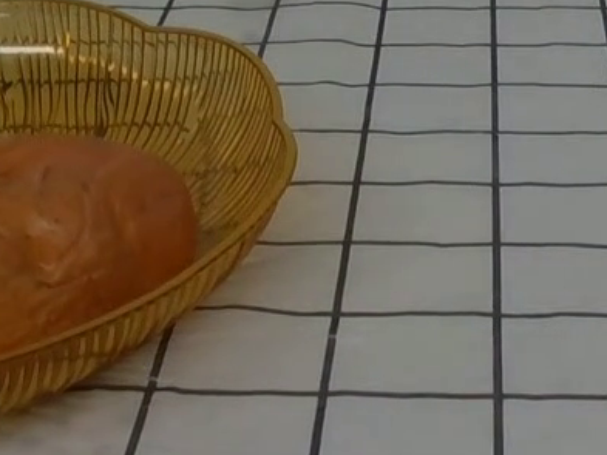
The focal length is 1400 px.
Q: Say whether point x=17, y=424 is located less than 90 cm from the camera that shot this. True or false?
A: True
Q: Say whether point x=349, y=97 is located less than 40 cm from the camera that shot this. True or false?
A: False
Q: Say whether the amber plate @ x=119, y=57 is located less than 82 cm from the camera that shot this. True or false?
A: True
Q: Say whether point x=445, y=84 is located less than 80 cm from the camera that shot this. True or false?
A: True
